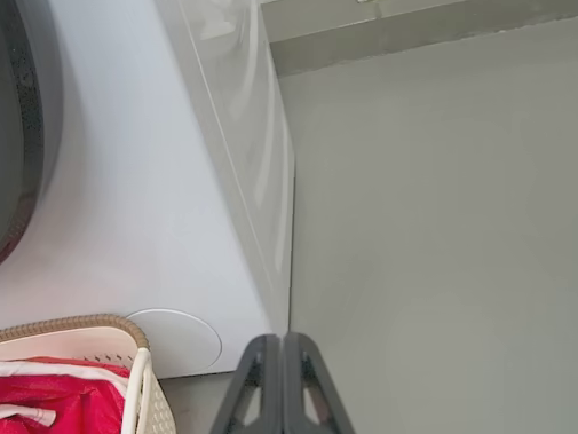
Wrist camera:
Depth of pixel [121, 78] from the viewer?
about 37.7 centimetres
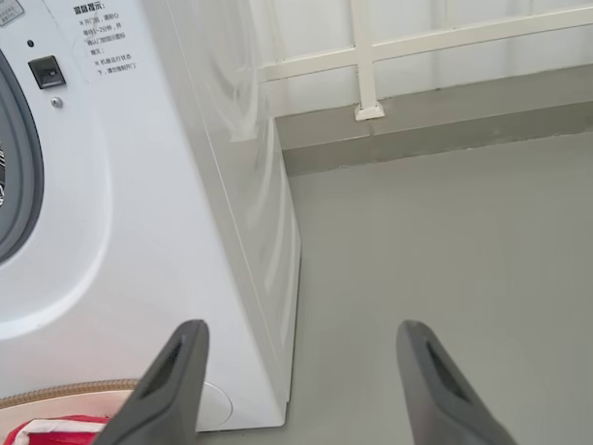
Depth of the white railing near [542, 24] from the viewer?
about 117.3 centimetres
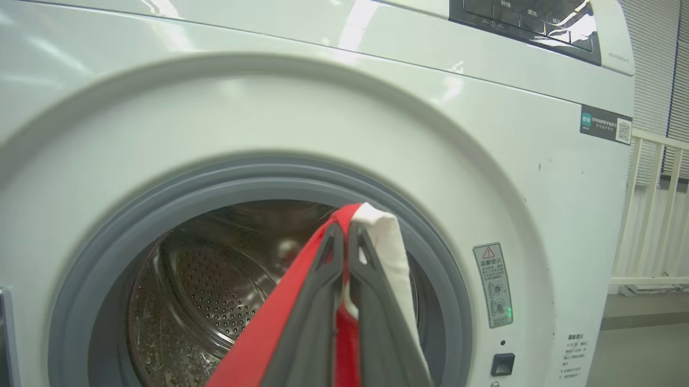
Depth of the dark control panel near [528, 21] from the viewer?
about 20.9 centimetres
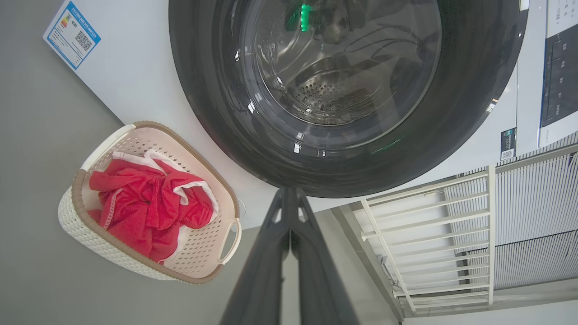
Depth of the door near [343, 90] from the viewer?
about 39.0 centimetres
